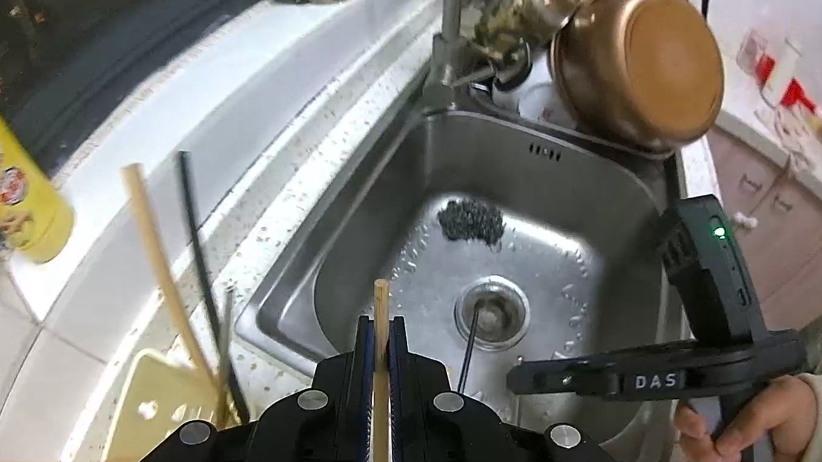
Straight-line distance, the copper pot at (x=656, y=67) to the cream utensil holder at (x=165, y=393): 52.3 cm.
The real-world distance between the speckled tabletop at (x=322, y=165) and the dark scrubber at (x=470, y=222) is approximately 26.3 cm.
The image puts the steel sink at (x=578, y=189) at a depth of 47.8 cm.
The 3D distance between the round drain at (x=491, y=313) and the steel sink at (x=578, y=189) comes to 22.5 cm.
The dark scrubber at (x=470, y=222) measures 6.7 cm across.
The length of the dark scrubber at (x=470, y=222) is about 11.2 cm.
